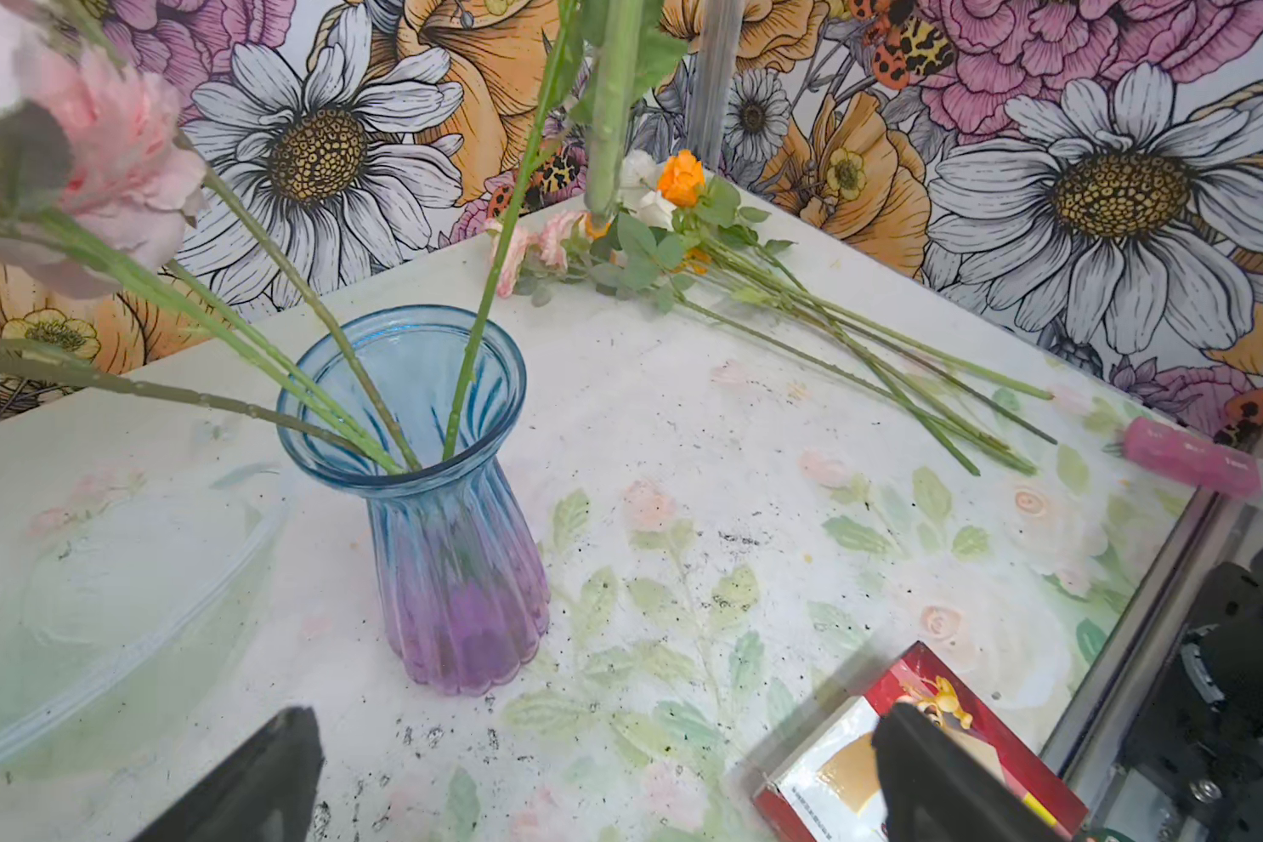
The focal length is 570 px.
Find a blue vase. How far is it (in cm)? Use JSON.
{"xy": [458, 555], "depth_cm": 28.0}
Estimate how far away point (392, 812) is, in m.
0.329
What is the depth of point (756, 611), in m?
0.411
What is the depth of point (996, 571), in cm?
43.5
